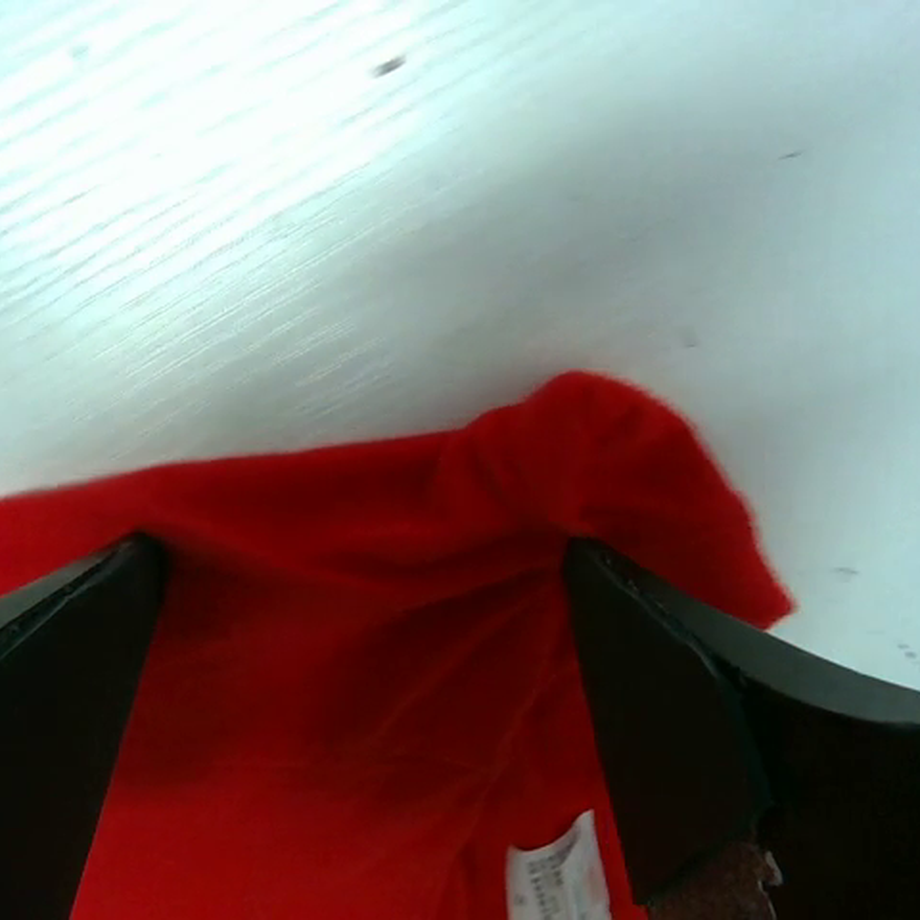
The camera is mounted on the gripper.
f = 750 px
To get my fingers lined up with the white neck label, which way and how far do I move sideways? 1.7 inches to the right
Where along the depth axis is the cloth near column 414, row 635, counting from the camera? About 6.1 inches
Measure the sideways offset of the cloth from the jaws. 0.4 inches to the right
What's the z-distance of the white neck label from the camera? About 6.7 inches
